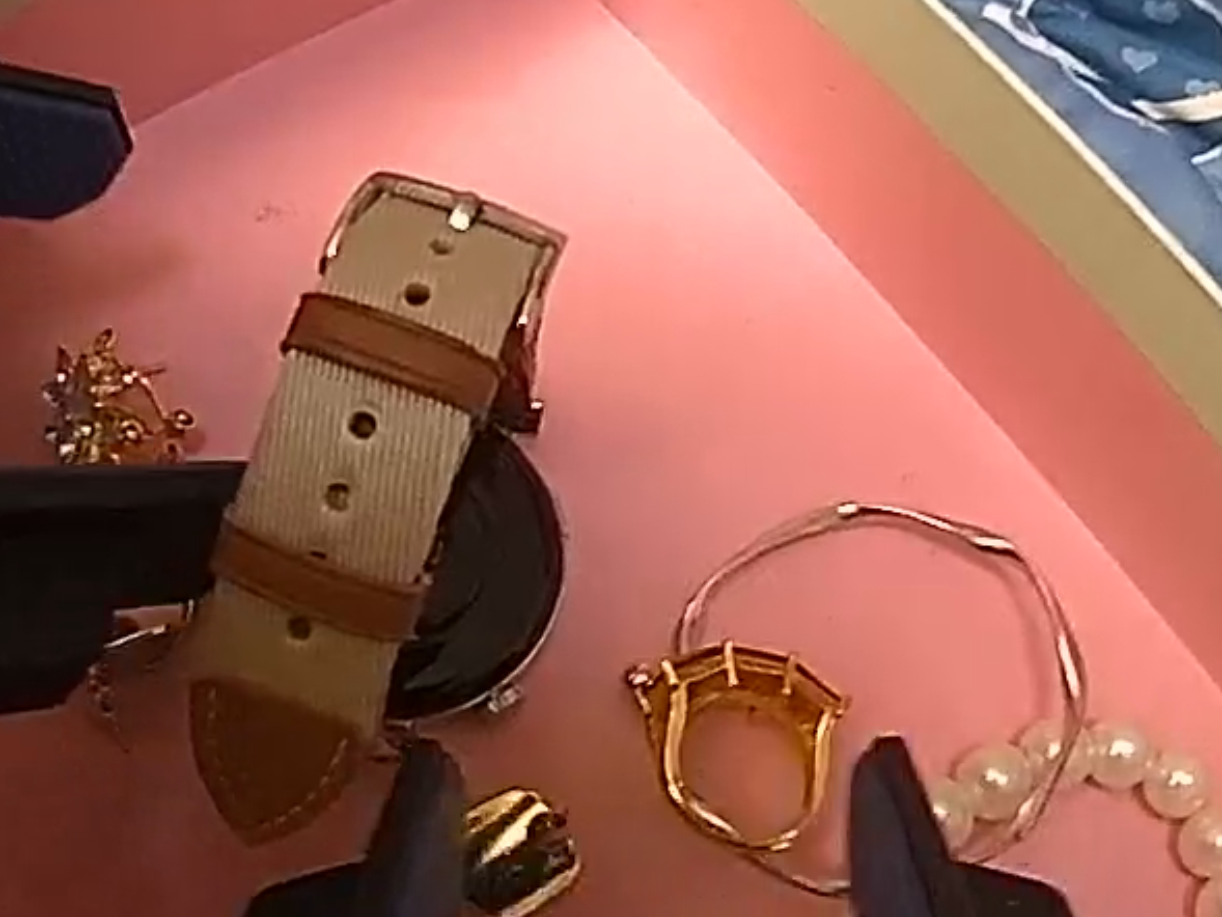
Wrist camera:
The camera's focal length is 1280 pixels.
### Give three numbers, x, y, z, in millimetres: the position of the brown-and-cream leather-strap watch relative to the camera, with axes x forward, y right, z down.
(101, -19, -9)

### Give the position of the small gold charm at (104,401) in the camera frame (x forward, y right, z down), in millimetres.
(148, -67, -5)

